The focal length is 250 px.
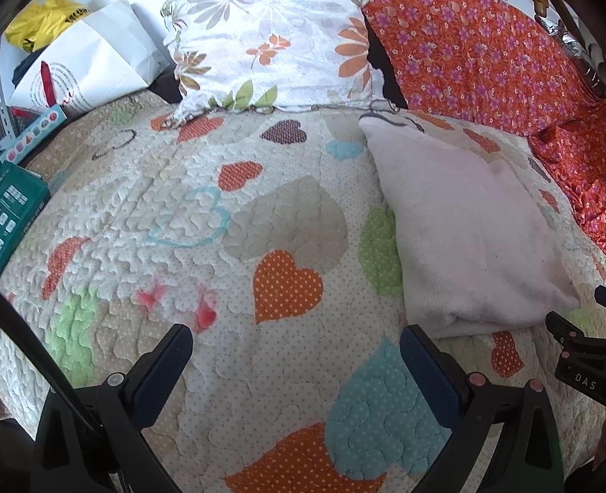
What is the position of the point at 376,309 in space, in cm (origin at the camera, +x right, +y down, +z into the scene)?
(5.2, 4.4, 16.4)

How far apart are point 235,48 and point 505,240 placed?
19.98 inches

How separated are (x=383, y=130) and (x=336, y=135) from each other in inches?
3.53

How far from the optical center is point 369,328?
15.5 centimetres

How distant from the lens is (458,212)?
16.3 cm

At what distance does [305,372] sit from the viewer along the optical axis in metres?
0.137

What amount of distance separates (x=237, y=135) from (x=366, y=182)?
21.4 centimetres

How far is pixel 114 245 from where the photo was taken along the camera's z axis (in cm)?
20.6

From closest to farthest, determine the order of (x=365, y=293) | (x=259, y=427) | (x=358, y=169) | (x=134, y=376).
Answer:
(x=134, y=376) < (x=259, y=427) < (x=365, y=293) < (x=358, y=169)

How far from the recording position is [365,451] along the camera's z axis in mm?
102

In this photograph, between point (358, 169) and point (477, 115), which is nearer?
point (358, 169)

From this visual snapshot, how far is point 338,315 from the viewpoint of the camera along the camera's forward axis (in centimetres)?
16.3

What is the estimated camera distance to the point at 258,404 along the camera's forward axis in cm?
12.4

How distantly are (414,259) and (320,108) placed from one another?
0.358 metres

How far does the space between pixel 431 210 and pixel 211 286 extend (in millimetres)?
174

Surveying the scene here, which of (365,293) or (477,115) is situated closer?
(365,293)

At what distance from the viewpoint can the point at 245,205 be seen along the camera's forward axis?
0.244 metres

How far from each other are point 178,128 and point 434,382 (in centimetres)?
48.1

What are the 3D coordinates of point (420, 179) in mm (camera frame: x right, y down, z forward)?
(98, -57, 184)

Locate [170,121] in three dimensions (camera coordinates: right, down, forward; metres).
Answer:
(-0.239, -0.231, 0.360)

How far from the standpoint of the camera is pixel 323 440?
10.9cm

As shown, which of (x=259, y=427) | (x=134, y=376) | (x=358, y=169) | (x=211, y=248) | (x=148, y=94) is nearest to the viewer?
(x=134, y=376)

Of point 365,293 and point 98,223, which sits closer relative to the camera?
point 365,293
